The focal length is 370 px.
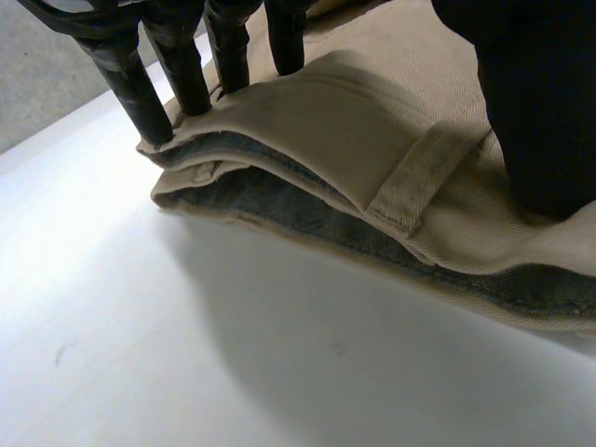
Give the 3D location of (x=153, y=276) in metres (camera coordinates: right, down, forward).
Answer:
(-0.118, 0.040, 0.296)

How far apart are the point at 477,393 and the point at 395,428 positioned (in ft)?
0.158

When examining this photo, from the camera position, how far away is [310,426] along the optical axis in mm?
202

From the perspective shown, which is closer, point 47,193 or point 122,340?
point 122,340

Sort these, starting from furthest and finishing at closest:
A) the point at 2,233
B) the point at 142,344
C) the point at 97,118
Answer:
1. the point at 97,118
2. the point at 2,233
3. the point at 142,344

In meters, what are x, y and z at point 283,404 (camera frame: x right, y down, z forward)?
(-0.009, 0.104, 0.212)

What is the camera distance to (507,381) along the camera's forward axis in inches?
7.71

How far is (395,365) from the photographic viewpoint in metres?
0.214

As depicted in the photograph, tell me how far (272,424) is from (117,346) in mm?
130

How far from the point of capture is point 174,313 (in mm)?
269

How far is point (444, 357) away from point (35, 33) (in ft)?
2.048

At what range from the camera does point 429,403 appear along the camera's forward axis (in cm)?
19.6

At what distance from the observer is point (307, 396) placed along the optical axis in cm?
21.3

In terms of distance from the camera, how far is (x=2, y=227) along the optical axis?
372 mm

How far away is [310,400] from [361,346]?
0.044m

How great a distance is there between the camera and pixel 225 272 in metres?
0.284

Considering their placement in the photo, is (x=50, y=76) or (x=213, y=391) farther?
(x=50, y=76)
